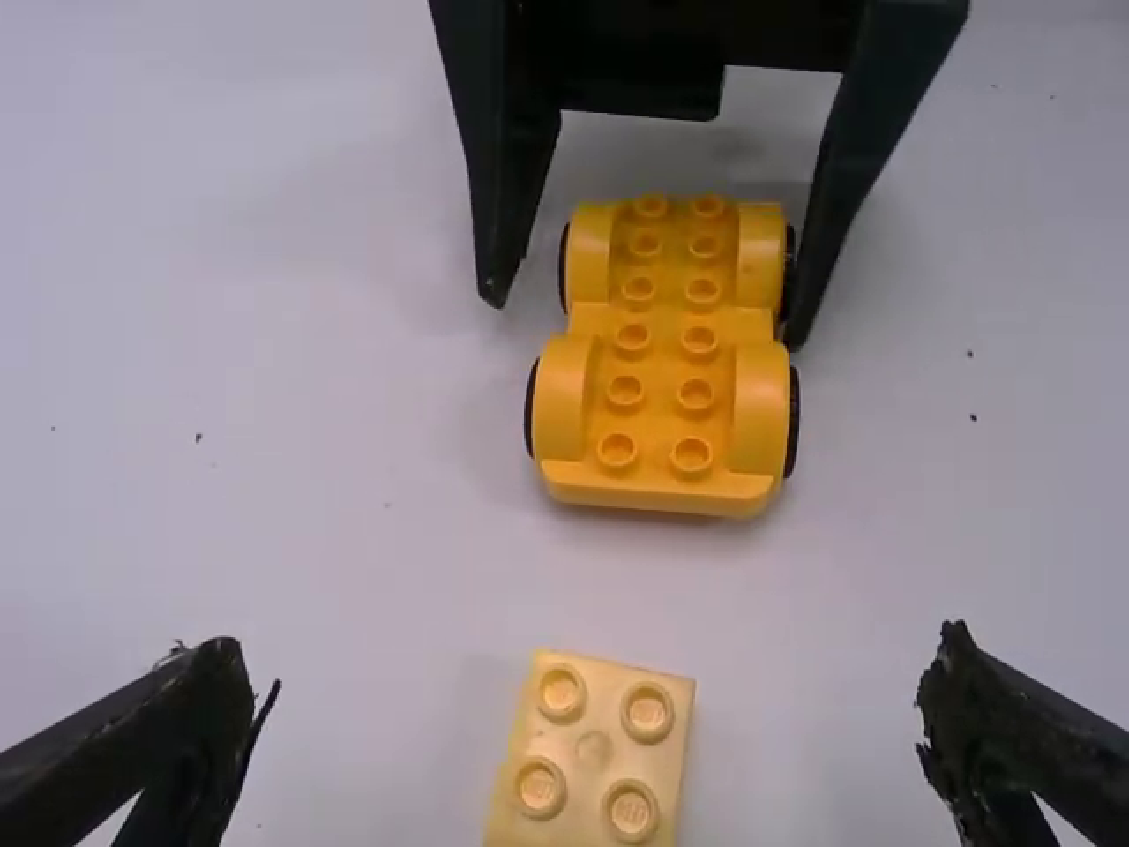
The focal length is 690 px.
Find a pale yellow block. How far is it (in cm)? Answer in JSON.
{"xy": [591, 750], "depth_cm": 12.2}
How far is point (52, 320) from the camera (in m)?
0.23
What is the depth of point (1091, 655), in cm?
14.0
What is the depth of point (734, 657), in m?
0.15
